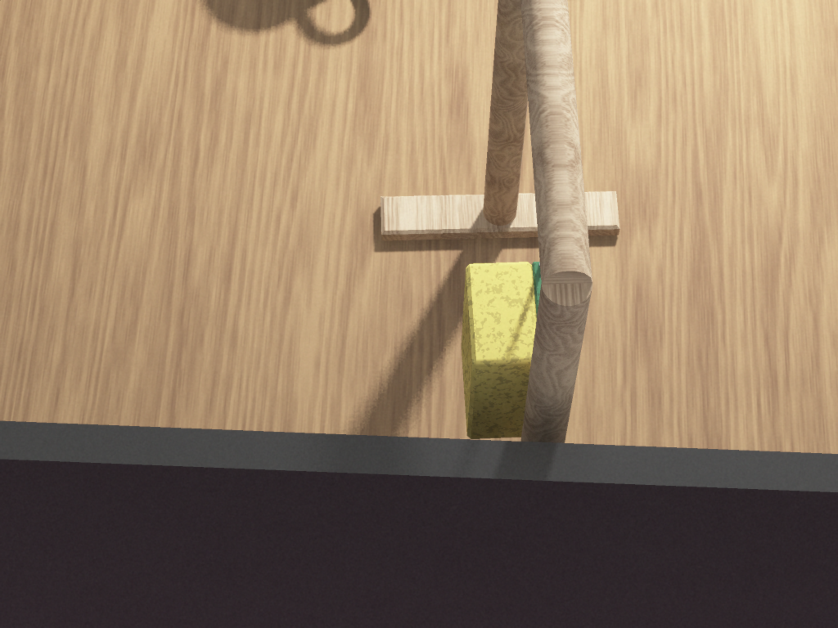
Query: Estimate the distance between the camera and the point at x=736, y=149.
Result: Roughly 1.33 metres
Query: Which is the closer of the two, the sponge at x=498, y=345 or the point at x=101, y=392?
Result: The sponge at x=498, y=345
Query: The point at x=502, y=105 is how far from the camera?
Result: Roughly 1.17 metres
Query: What's the length of the vector from the point at x=189, y=148 to the sponge at x=498, y=345?
Result: Roughly 0.44 metres
Query: Calculate the distance from the point at x=101, y=392 to the point at x=533, y=252.
Result: Roughly 0.30 metres
Query: What's the camera depth reading for the point at x=753, y=617?
Result: Roughly 1.06 metres
Query: So how far away from us is the point at x=189, y=148 in this picture?
Result: Roughly 1.33 metres
Query: depth of the point at x=533, y=252
Result: Roughly 1.29 metres
